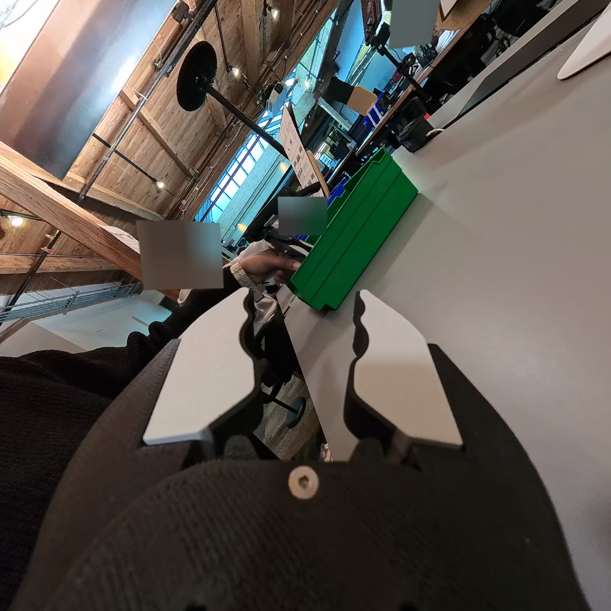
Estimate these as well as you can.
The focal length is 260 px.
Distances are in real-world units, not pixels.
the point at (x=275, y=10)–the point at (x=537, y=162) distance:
6.93 metres.
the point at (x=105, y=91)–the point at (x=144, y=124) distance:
2.40 metres.
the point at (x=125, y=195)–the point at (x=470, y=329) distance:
5.73 metres.
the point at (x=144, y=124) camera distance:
3.82 metres.
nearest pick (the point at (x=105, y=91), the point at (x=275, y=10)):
The point at (x=105, y=91).
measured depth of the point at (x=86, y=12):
1.78 metres.
